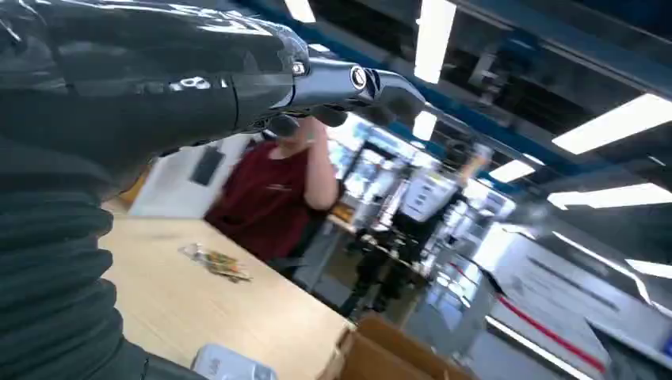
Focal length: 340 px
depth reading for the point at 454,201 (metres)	2.1
